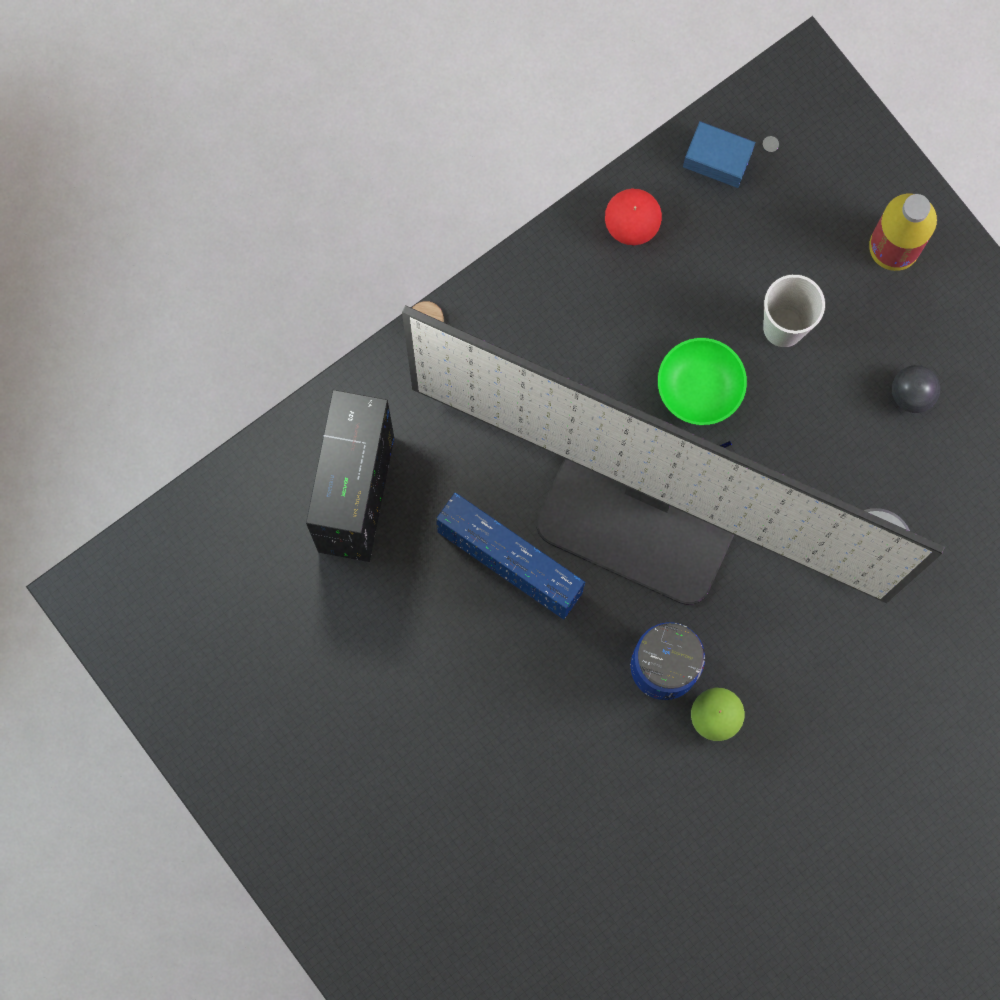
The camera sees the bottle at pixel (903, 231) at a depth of 3.0 metres.
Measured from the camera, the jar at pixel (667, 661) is 2.9 metres away.
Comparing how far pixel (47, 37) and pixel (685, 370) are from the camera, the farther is pixel (47, 37).
